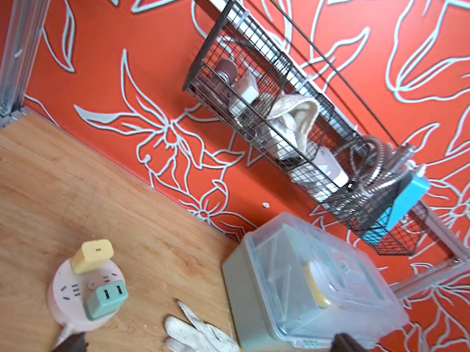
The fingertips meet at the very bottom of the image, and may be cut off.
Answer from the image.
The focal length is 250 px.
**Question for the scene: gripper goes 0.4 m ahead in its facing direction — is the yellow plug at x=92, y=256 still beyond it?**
no

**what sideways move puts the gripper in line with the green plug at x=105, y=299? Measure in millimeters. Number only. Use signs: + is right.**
-123

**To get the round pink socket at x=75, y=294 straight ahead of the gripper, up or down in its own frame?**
down

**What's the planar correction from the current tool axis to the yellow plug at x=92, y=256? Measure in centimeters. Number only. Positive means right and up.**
-15.1, -11.8

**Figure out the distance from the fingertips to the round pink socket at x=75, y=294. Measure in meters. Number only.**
0.300

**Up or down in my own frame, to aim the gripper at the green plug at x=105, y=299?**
down

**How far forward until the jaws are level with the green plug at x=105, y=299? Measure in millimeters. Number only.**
163

